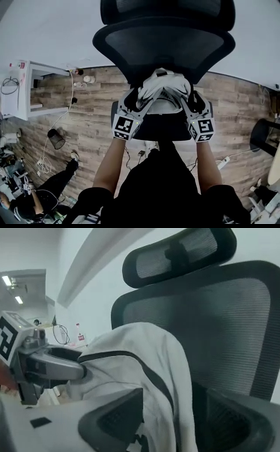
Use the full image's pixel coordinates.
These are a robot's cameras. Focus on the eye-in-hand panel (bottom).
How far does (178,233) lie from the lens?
251 mm

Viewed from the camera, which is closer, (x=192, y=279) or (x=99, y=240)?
(x=192, y=279)

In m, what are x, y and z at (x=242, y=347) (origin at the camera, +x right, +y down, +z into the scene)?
(0.205, 0.021, 0.167)

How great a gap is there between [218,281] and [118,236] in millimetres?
696

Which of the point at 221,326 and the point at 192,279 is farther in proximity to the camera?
the point at 192,279

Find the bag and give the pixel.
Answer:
(153, 392)

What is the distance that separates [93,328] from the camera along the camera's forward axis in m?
1.017

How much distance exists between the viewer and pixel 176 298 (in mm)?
276

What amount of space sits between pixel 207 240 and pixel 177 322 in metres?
0.233

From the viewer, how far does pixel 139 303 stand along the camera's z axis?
14.55 inches

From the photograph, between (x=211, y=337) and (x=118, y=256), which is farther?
(x=118, y=256)

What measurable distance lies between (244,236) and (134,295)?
395 millimetres

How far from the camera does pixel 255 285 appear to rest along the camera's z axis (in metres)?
0.129

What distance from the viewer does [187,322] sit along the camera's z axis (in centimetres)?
26.1

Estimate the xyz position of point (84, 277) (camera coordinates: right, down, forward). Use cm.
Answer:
(-56.3, -57.5, 101.5)

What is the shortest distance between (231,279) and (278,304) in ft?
0.369

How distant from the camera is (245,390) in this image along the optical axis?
162mm

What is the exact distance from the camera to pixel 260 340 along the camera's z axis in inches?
5.46
